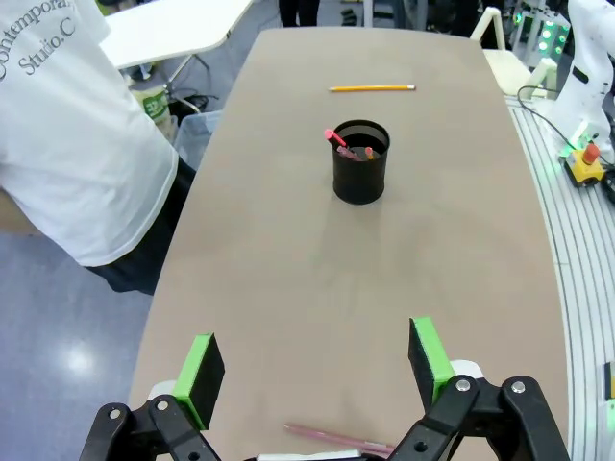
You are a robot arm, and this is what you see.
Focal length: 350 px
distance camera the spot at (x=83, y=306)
154.0 cm
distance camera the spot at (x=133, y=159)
61.0 cm
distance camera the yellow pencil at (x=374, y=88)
66.5 cm
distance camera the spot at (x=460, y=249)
47.6 cm
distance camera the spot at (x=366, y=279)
46.8 cm
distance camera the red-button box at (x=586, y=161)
62.5 cm
